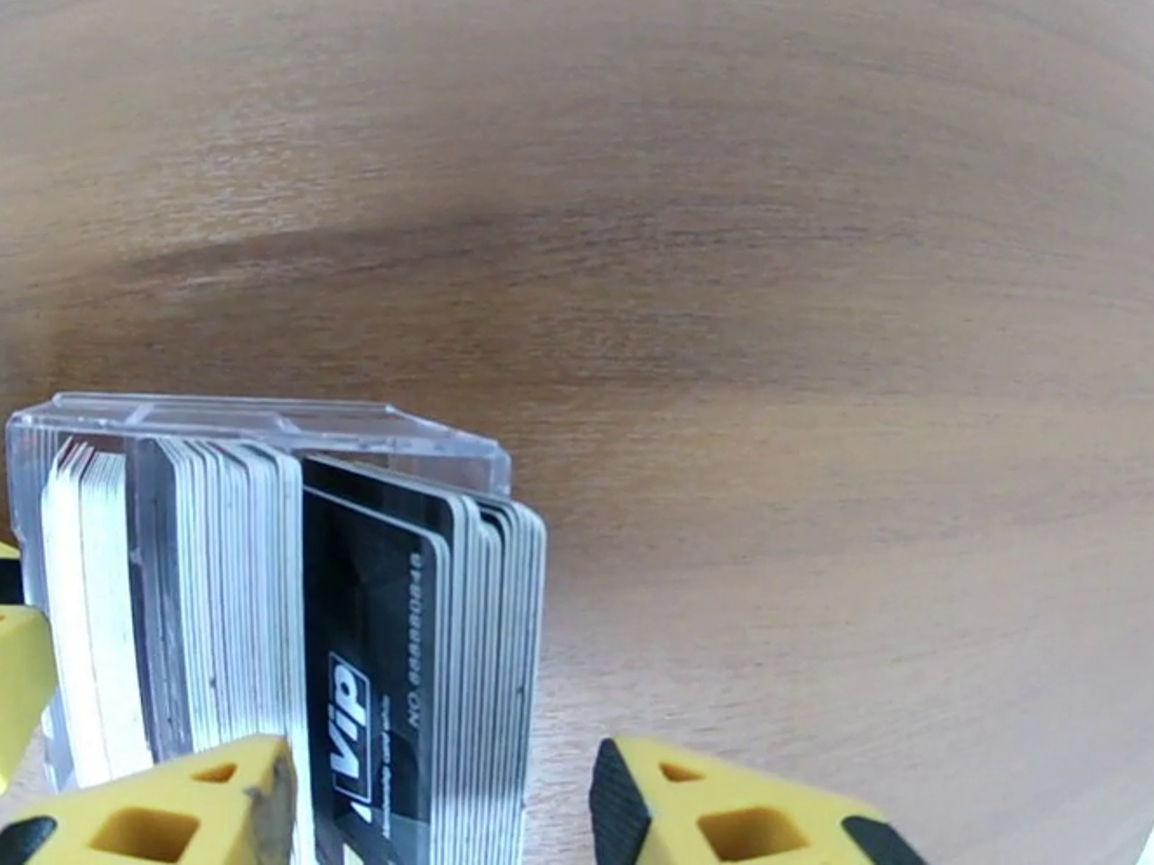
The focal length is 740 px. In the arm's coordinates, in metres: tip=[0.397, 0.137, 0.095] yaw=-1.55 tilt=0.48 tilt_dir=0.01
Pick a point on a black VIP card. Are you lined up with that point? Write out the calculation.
Black VIP card: at (371, 677)
Spot straight below the gripper: (487, 711)
Gap right in the image ≈ -0.018 m
Gap up in the image ≈ 0.003 m
Image right, in the arm's axes = (cos(yaw), sin(yaw)) = (cos(-1.55), sin(-1.55)) = (0.021, -1.000)
Image up, in the arm's axes = (-sin(yaw), cos(yaw)) = (1.000, 0.021)
Move = gap right * image right + gap up * image up = -0.018 * (0.021, -1.000) + 0.003 * (1.000, 0.021) = (0.003, 0.018) m
Goal = tip + move = (0.397, 0.137) + (0.003, 0.018) = (0.400, 0.155) m
Length of the move = sqrt(0.003^2 + 0.018^2) = 0.018 m
Lined up (within 0.02 m)? 0.018 < 0.02, so yes
